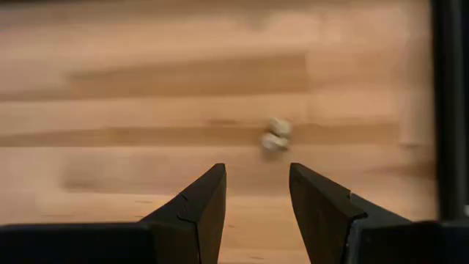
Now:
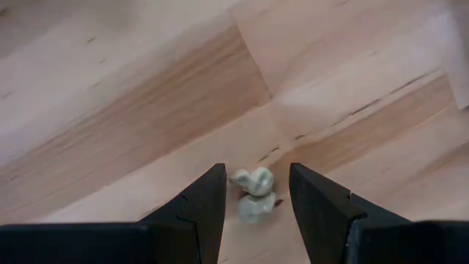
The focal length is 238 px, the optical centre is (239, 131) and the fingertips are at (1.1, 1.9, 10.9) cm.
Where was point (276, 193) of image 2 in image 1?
[289, 141]
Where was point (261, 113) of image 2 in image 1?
[299, 97]
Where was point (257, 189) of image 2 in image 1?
[280, 130]
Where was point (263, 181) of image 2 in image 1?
[284, 128]
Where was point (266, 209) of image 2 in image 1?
[279, 143]
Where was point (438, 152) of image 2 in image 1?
[385, 163]
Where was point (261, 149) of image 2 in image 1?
[287, 114]
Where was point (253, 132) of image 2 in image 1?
[290, 104]
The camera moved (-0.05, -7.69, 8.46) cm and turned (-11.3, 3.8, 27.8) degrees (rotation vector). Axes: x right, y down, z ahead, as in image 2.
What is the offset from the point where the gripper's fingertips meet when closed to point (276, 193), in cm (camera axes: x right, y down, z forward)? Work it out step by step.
Same point in image 1: (289, 141)
Lens distortion: small
Without the rotation = (289, 141) rotated by (11.3, -3.8, -27.8) degrees = (262, 75)
Disparity in y = 75 - 193 = -118 px
Pixels from centre = 75 - 131 = -56 px
Depth = (focal length * move down - pixels from centre * move ahead) / disparity = (238 * (-7.69) - (-56) * 8.46) / (-118) = (-1830.22 - (-473.76)) / (-118) = -1356.46 / (-118) = 11.5 cm
Right of the camera = (x - centre x) * depth / focal length = (276 - 239) * 11.5 / 238 = 1.8 cm
Down from the camera = (y - centre y) * depth / focal length = (193 - 131) * 11.5 / 238 = 3.0 cm
From the fingertips = (right, down, depth) - fingertips = (1.8, 3.0, 11.5) - (1.1, 1.9, 10.9) = (0.7, 1.1, 0.6) cm
Would closing now pinch that exact spot? maybe
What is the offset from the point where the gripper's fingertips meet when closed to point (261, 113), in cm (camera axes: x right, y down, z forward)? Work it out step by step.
Same point in image 1: (299, 97)
Lens distortion: small
Without the rotation = (299, 97) rotated by (11.3, -3.8, -27.8) degrees = (251, 28)
Disparity in y = 28 - 113 = -85 px
Pixels from centre = 28 - 131 = -103 px
Depth = (focal length * move down - pixels from centre * move ahead) / disparity = (238 * (-7.69) - (-103) * 8.46) / (-85) = (-1830.22 - (-871.38)) / (-85) = -958.84 / (-85) = 11.3 cm
Right of the camera = (x - centre x) * depth / focal length = (261 - 239) * 11.3 / 238 = 1.0 cm
Down from the camera = (y - centre y) * depth / focal length = (113 - 131) * 11.3 / 238 = -0.9 cm
From the fingertips = (right, down, depth) - fingertips = (1.0, -0.9, 11.3) - (1.1, 1.9, 10.9) = (-0.1, -2.8, 0.4) cm
Would closing now pinch that exact spot? no
